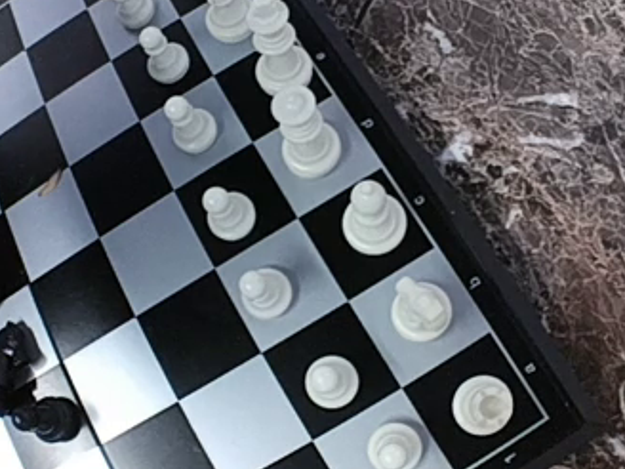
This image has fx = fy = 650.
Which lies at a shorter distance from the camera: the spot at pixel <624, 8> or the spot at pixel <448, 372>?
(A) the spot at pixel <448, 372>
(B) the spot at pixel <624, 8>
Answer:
(A)
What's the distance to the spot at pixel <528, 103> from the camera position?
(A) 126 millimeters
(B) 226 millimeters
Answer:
(B)
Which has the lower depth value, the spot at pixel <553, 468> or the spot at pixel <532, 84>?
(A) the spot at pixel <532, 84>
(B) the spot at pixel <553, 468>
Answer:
(B)
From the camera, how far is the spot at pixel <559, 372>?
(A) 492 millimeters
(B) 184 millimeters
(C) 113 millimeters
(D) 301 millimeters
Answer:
(B)
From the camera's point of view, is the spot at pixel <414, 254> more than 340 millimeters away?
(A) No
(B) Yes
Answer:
(A)
